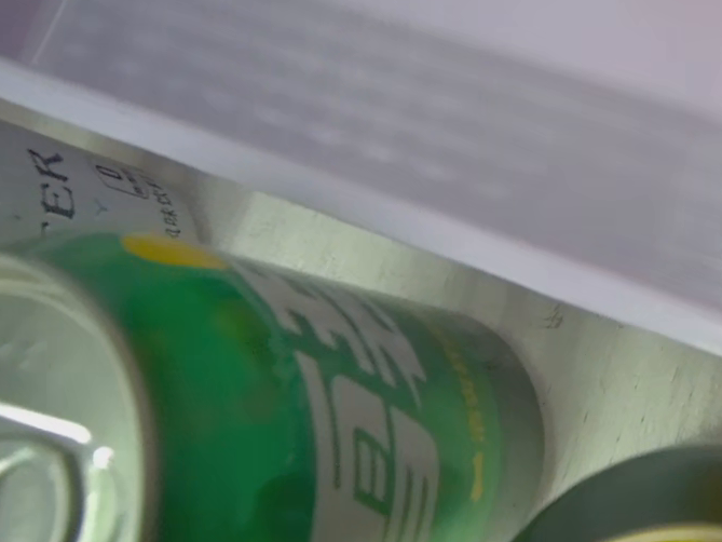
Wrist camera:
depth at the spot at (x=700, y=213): 17 centimeters
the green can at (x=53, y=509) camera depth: 9 centimeters
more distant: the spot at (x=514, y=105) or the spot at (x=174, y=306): The spot at (x=514, y=105)
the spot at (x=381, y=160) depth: 21 centimeters
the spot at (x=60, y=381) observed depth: 10 centimeters
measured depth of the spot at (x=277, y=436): 10 centimeters
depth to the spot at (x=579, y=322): 18 centimeters
